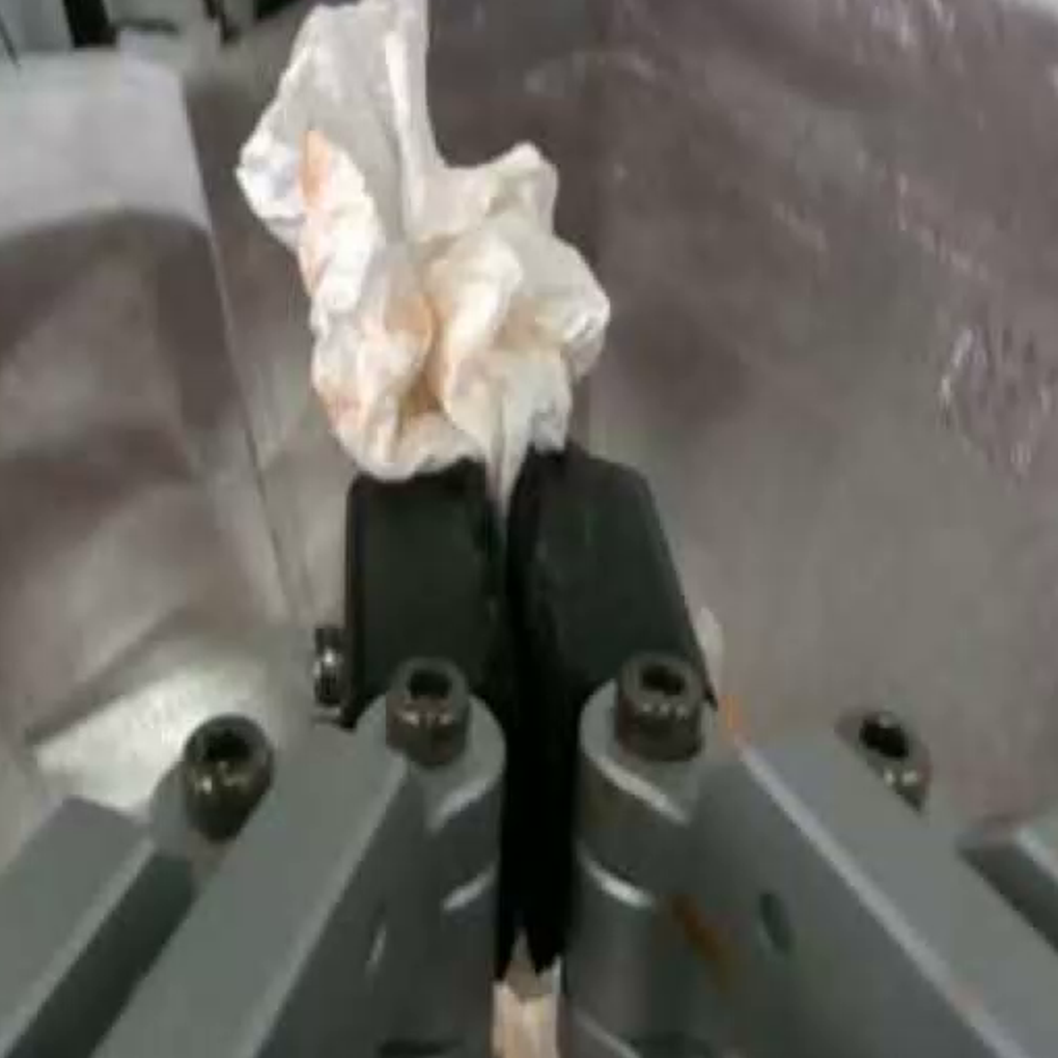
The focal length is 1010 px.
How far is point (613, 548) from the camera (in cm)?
11.3
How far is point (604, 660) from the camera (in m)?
0.100
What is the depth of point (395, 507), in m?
0.119
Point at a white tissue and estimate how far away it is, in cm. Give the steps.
Location: (459, 318)
Opposite edges: (308, 291), (554, 192)
Size in pixels = √((554 - 308)² + (291 - 192)²) = 265 px
Actual size ≈ 3.5 cm
Distance = focal length × actual size / size in pixels = 1010 × 3.5 / 265 = 13.3 cm
